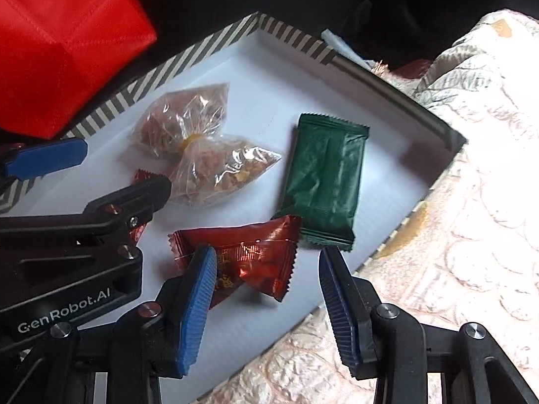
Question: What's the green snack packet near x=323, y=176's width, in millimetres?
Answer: about 47 mm

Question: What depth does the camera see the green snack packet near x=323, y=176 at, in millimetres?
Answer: about 192 mm

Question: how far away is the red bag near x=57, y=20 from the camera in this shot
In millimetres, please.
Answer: about 161 mm

